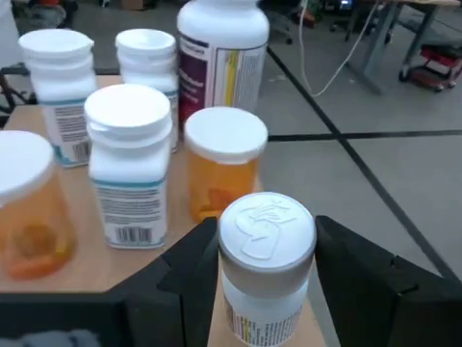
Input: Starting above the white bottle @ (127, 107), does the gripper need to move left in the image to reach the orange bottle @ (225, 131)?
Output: no
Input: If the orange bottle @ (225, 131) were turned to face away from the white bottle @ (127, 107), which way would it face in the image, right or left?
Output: right
